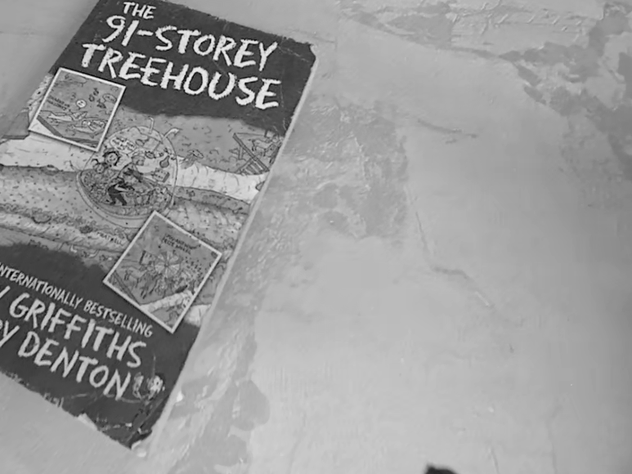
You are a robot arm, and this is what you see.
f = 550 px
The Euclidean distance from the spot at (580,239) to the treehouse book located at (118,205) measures 9.7 inches.
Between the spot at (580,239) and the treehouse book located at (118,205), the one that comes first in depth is the treehouse book located at (118,205).
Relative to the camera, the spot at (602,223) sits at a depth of 13.4 inches.
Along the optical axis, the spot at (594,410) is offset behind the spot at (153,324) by 3.0 inches.
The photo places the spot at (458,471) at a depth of 11.0 inches.
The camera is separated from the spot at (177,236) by 9.6 inches.
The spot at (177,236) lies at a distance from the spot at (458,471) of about 6.2 inches.
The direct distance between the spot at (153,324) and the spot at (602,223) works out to 9.8 inches.
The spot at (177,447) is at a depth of 9.9 inches.
